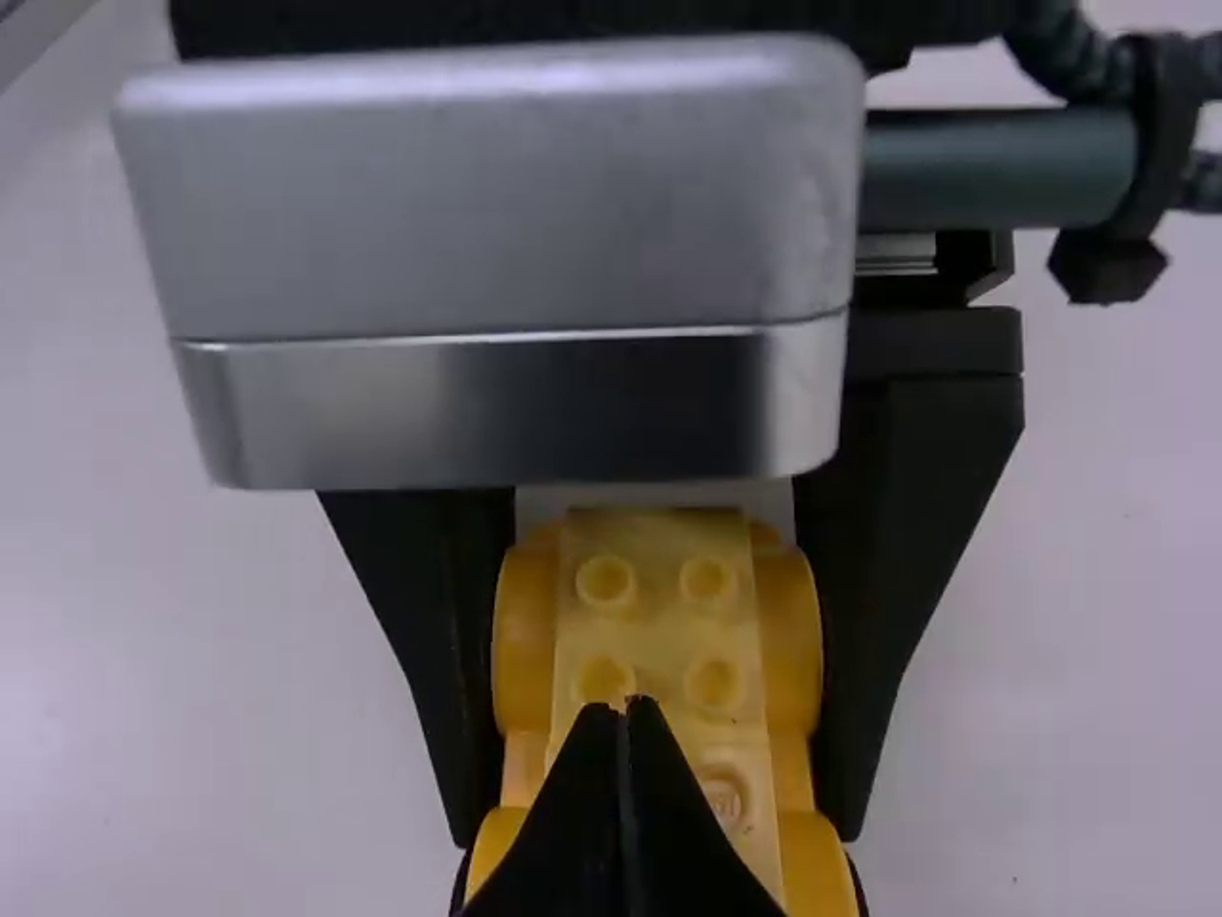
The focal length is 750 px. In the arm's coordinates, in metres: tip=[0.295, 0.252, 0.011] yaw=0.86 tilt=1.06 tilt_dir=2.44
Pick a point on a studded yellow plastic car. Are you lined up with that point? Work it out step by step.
Studded yellow plastic car: at (655, 640)
Spot straight below the gripper: (623, 817)
Gap right in the picture ≈ 0.005 m
Gap up in the picture ≈ 0.015 m
Picture right, in the arm's axes = (cos(yaw), sin(yaw)) = (cos(0.86), sin(0.86)) = (0.652, 0.758)
Picture up, in the arm's axes = (-sin(yaw), cos(yaw)) = (-0.758, 0.652)
Move = gap right · picture right + gap up · picture up = 0.005 · (0.652, 0.758) + 0.015 · (-0.758, 0.652) = (-0.008, 0.014) m
Target = tip + move = (0.295, 0.252) + (-0.008, 0.014) = (0.287, 0.266) m
Distance to move = √((-0.008)² + 0.014²) = 0.016 m
Lined up (within 0.02 m)? 0.016 < 0.02, so yes
